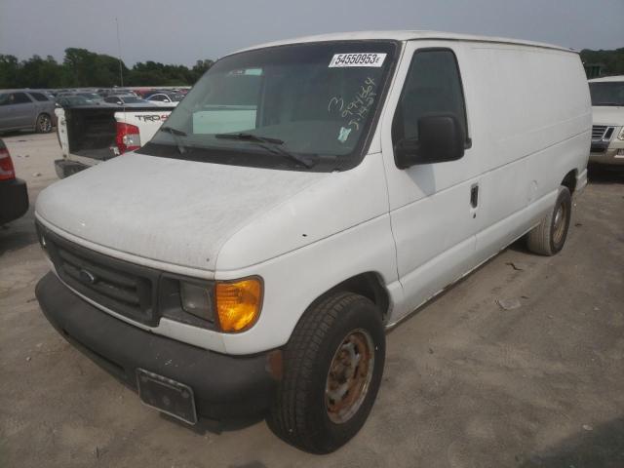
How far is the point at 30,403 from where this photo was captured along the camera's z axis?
3.12 meters

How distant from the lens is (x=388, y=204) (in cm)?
270

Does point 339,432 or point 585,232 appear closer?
point 339,432

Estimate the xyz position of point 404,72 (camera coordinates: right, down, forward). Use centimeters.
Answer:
(52, -91, 285)

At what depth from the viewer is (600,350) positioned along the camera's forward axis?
3.63 metres

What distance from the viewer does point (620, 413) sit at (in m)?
2.95

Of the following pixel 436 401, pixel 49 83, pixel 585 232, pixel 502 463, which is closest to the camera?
pixel 502 463

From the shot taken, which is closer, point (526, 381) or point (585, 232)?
point (526, 381)

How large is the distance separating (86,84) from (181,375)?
59448mm

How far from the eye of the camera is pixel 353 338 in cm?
265

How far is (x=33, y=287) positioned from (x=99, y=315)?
268cm

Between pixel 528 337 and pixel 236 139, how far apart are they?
262 centimetres

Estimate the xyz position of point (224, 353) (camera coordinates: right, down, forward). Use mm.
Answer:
(-372, 509, 2158)

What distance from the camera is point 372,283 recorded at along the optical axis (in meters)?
2.79

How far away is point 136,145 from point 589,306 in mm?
5547

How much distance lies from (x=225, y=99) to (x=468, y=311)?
2.59 metres

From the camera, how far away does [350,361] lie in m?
2.69

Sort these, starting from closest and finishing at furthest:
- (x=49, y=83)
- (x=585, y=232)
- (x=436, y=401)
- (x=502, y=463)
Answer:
(x=502, y=463) < (x=436, y=401) < (x=585, y=232) < (x=49, y=83)

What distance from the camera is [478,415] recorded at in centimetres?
294

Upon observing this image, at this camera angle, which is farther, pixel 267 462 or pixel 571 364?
pixel 571 364

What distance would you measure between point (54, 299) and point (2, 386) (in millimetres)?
959

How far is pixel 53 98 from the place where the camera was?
821 inches

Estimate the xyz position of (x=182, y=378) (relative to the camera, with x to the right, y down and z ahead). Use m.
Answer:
(-0.54, 0.61, 2.13)
